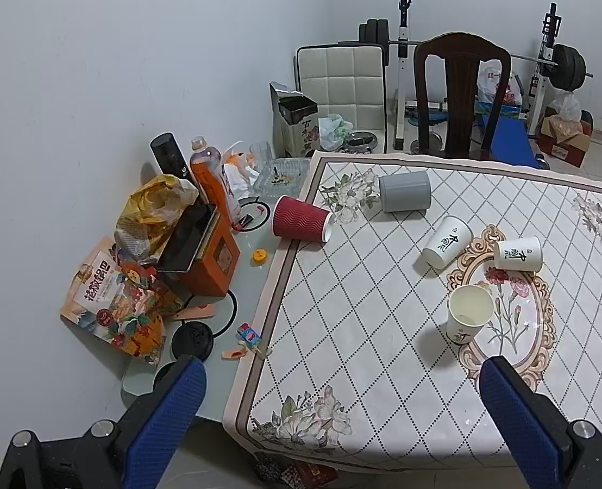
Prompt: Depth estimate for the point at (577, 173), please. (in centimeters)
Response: 172.3

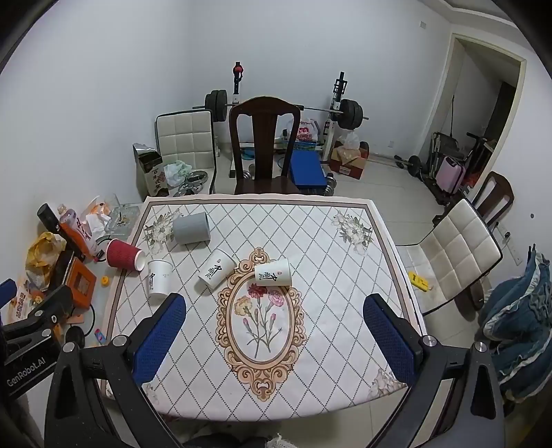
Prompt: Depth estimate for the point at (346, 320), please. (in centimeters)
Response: 50.3

